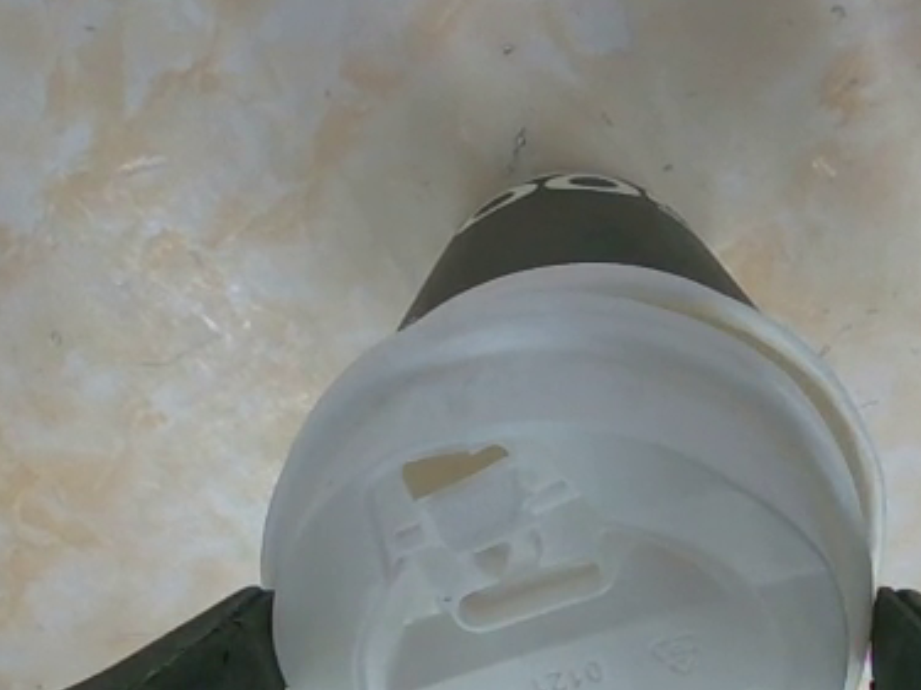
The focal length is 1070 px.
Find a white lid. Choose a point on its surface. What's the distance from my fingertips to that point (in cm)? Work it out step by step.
Where the fingertips would meet: at (577, 617), depth ≈ 14.9 cm
White lid: at (571, 529), depth ≈ 13.0 cm
Forward = object depth - fingertip depth = 13.0 - 14.9 = -1.9 cm
Right of the fingertips ≈ -0.1 cm
Down from the fingertips ≈ -1.3 cm
Distance = sqrt(forward^2 + right^2 + down^2) = sqrt((-1.9)^2 + (-0.1)^2 + (-1.3)^2) = 2.3 cm
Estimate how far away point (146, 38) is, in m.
0.223
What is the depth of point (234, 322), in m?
0.256
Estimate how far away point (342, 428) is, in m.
0.137
